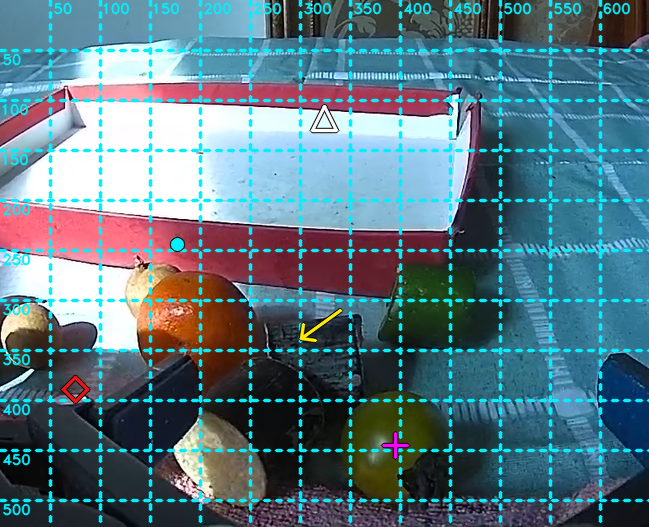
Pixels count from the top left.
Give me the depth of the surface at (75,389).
22.3 cm
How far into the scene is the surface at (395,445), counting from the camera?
16.2 cm
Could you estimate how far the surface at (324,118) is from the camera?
41.8 cm
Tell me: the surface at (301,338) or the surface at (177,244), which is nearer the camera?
The surface at (301,338)
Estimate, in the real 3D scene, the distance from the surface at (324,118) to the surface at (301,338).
25.3 cm
